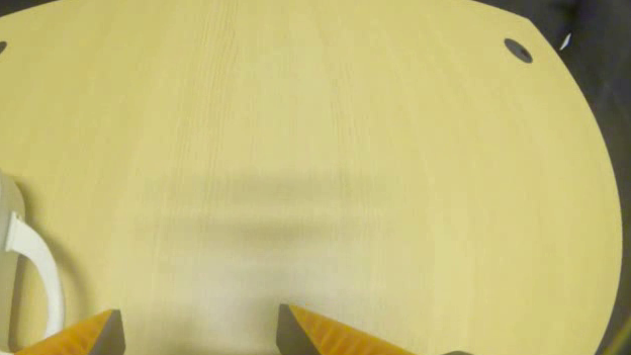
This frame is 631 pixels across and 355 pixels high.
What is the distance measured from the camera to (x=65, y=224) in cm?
21.5

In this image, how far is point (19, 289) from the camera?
17.5 cm

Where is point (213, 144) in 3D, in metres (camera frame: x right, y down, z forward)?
(-0.087, -0.033, 0.270)

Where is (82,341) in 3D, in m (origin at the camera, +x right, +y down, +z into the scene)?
(-0.085, 0.078, 0.089)

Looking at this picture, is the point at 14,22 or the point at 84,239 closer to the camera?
the point at 84,239

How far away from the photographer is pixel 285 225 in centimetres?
24.8

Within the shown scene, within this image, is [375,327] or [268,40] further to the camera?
[268,40]

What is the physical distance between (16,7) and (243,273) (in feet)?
2.840

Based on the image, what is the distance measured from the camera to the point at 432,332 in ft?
0.745

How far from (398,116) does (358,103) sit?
4.3 cm

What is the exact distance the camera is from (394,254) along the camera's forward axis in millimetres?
251

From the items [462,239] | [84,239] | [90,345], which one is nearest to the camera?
[90,345]

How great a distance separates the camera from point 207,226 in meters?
0.238

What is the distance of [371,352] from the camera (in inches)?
4.32

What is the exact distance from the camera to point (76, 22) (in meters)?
0.331

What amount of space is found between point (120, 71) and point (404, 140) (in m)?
0.311

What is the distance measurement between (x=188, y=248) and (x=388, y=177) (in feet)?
0.584

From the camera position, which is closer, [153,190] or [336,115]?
[153,190]

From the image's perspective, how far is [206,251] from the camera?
23.0 cm

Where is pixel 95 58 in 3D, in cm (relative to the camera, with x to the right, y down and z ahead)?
(-25.2, -17.2, 30.1)

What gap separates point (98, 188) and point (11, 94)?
0.234 metres

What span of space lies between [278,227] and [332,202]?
4.9cm

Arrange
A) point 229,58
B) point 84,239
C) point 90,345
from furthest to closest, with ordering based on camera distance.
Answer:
point 229,58 > point 84,239 > point 90,345
